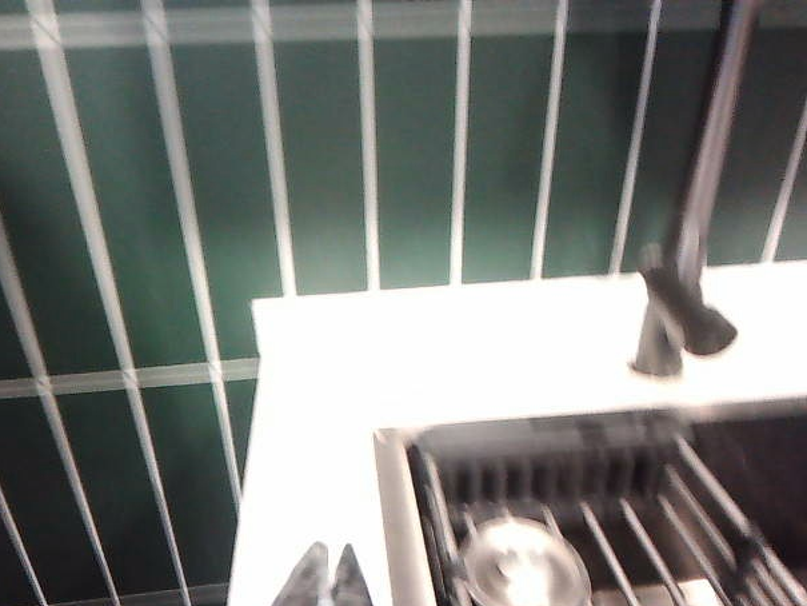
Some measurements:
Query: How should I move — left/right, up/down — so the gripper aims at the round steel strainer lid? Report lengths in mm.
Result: 99 to the right, then 270 down
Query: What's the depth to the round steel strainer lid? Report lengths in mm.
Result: 410
